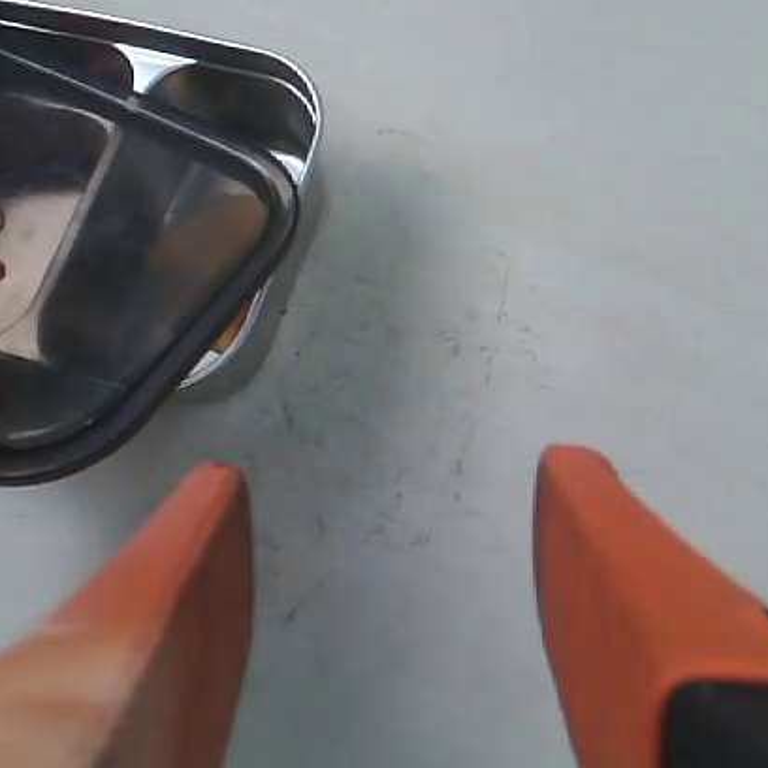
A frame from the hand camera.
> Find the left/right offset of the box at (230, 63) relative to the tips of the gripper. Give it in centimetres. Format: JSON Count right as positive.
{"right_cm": -6.1}
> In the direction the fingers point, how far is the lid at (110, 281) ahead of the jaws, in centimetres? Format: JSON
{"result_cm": 21.0}
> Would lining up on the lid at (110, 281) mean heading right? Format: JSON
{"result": false}
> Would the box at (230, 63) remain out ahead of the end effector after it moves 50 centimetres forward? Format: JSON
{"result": false}
